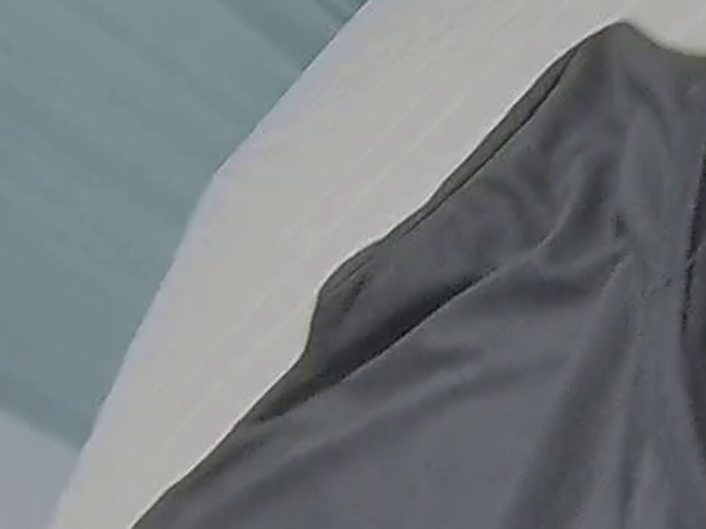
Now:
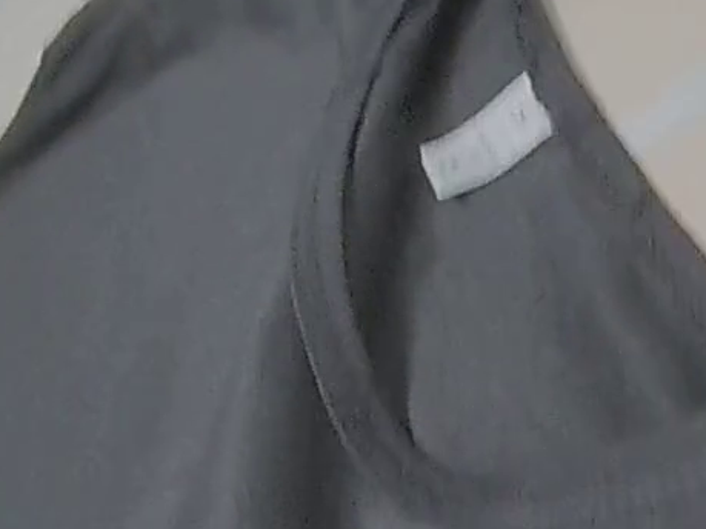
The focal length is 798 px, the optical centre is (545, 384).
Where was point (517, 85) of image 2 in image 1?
out of view
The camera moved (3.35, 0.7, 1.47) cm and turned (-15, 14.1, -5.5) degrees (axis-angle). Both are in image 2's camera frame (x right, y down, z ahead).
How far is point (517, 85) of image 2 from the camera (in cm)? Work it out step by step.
In image 1: out of view, so can't triangulate
Estimated depth ≈ 18.0 cm
